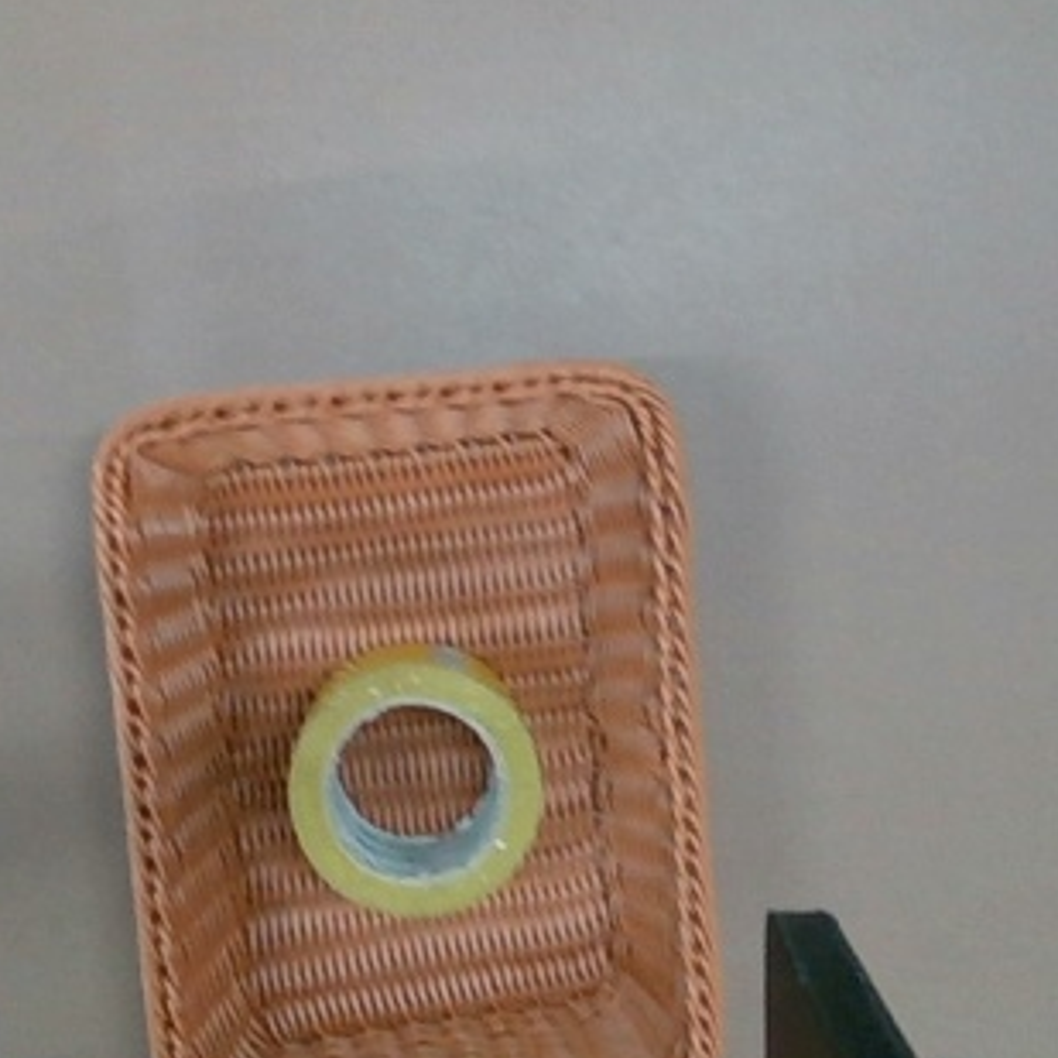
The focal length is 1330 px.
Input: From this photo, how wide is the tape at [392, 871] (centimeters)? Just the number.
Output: 10.9
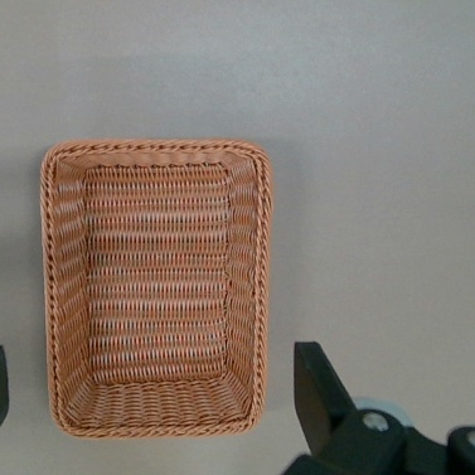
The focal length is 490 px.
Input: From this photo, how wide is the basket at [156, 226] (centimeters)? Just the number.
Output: 23.8
